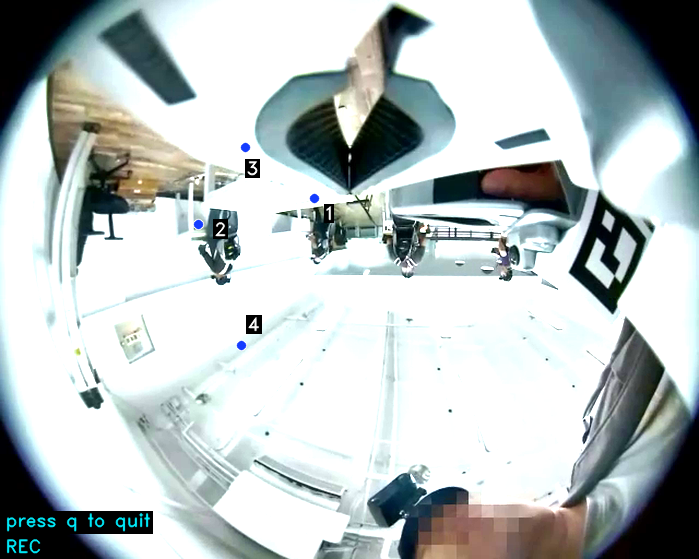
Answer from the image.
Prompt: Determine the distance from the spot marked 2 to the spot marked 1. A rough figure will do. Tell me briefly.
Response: Looks like 9ft.

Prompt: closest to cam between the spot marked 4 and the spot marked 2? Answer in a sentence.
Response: That's the spot marked 2.

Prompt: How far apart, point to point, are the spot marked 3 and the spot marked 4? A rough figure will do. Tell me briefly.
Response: ~12ft

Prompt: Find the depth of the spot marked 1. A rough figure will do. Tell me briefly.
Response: Estimated at 2ft.

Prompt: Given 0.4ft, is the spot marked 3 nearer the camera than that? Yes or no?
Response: Yes.

